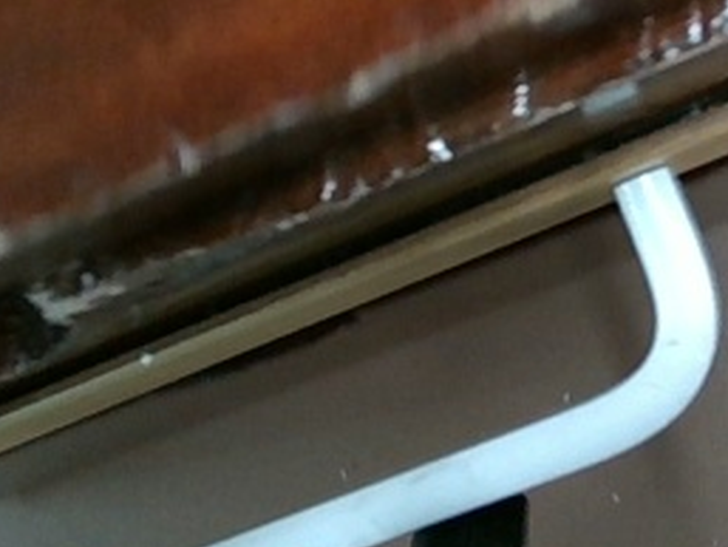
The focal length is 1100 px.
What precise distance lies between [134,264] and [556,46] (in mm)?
45

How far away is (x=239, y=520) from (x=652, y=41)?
0.265 metres

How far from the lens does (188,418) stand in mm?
335

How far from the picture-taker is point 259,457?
32.7 centimetres

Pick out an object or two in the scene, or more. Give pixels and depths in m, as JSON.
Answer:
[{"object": "thin pale strip", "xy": [332, 279], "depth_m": 0.135}, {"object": "white U-shaped handle", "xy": [471, 463], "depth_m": 0.142}]

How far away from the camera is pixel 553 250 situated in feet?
0.963

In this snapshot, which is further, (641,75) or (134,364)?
(134,364)

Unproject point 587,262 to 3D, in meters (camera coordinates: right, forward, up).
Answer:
(0.060, 0.290, 0.003)

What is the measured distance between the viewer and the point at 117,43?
9.7cm

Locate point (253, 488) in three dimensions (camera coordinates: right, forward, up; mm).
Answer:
(-30, 328, -60)

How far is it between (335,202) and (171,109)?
0.053 ft

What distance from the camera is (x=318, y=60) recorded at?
0.090 m

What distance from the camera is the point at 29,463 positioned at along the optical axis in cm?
35.4

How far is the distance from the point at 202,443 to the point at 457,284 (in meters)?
0.089

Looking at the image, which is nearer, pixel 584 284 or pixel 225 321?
pixel 225 321

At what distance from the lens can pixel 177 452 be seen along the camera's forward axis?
0.337 m

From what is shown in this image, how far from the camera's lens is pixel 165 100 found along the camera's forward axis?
0.095 m
